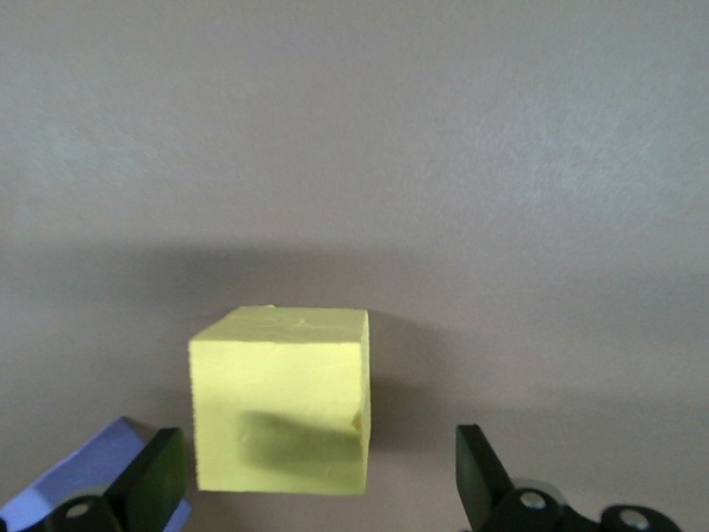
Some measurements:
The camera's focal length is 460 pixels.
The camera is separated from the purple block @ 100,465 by 210 mm.
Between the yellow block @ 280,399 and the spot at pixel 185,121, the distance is 138 mm.
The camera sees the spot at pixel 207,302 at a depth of 226 mm.
